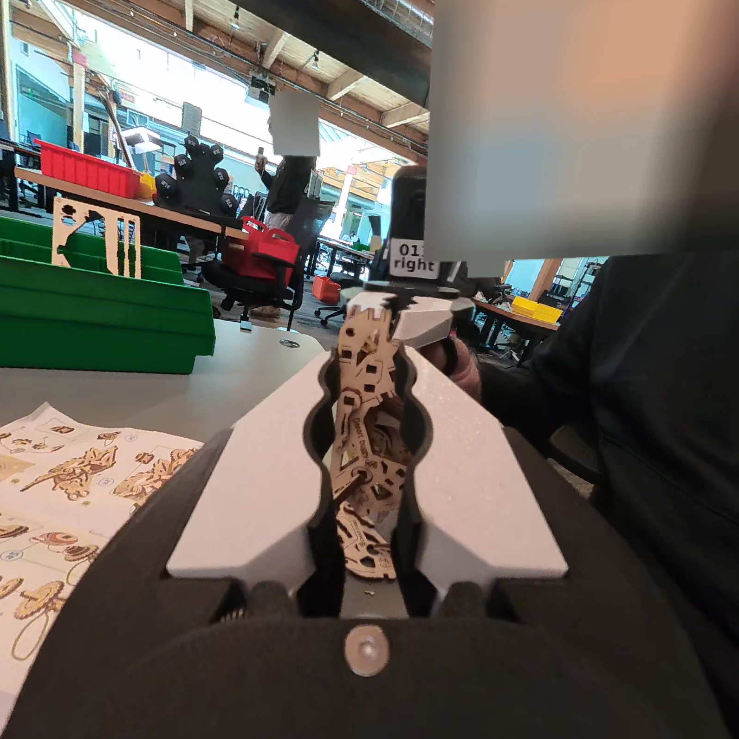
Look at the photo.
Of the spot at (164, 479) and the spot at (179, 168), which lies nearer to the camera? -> The spot at (164, 479).
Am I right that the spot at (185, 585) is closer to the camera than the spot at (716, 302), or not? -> Yes.
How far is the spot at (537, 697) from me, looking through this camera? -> Approx. 42 millimeters.
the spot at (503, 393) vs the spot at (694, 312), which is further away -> The spot at (503, 393).
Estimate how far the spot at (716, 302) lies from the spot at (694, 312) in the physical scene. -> Approx. 12 millimeters.
